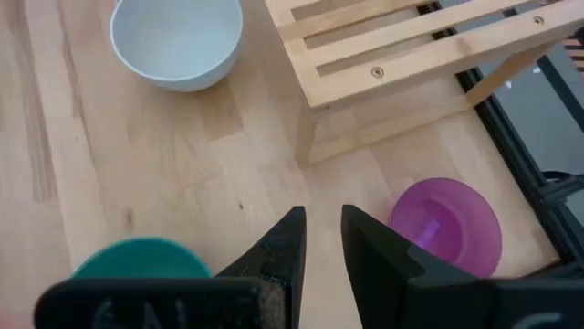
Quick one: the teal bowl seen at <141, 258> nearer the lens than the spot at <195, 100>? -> yes
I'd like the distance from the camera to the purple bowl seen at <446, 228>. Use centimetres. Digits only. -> 35.0
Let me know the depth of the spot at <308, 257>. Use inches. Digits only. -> 13.3
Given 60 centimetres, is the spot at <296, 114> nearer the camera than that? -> yes
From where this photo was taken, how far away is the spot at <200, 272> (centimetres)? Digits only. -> 30.7
